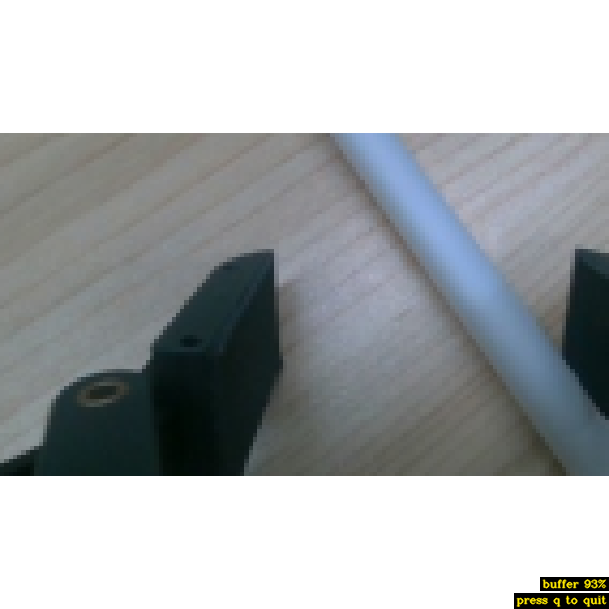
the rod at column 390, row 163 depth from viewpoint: 113mm
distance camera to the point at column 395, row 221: 114mm
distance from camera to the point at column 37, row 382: 118mm
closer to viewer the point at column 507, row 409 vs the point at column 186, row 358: The point at column 186, row 358
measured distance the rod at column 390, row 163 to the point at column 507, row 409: 57mm
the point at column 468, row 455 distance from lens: 104mm
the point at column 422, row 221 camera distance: 111mm
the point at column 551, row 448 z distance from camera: 102mm
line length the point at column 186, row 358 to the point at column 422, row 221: 63mm
